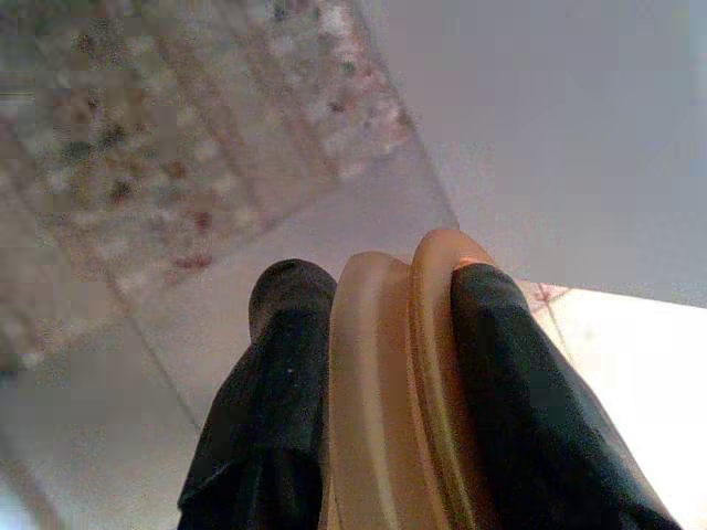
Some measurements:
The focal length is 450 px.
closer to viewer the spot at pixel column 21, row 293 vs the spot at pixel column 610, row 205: spot at pixel column 610, row 205
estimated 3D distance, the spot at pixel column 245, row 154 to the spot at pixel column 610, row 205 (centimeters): 46.1
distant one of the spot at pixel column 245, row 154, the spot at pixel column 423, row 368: spot at pixel column 245, row 154
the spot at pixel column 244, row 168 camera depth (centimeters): 62.7
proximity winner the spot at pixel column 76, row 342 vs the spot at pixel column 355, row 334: spot at pixel column 355, row 334
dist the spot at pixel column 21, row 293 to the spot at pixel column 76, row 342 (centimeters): 9.3
